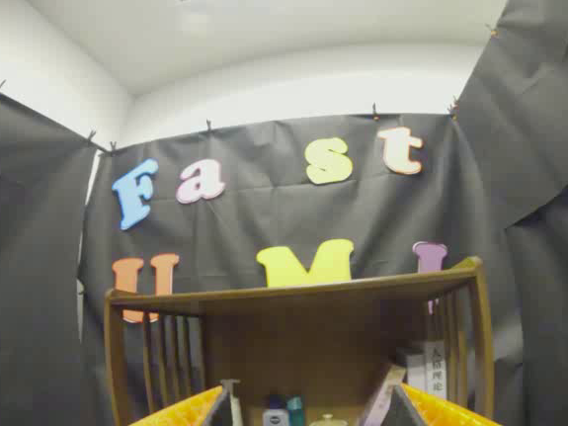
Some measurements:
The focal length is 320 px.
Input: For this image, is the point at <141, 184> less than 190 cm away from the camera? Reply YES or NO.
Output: YES
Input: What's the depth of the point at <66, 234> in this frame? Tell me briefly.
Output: Close to 122 cm.
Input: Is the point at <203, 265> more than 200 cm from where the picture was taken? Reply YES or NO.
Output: NO
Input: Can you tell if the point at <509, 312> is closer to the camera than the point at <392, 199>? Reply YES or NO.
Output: YES
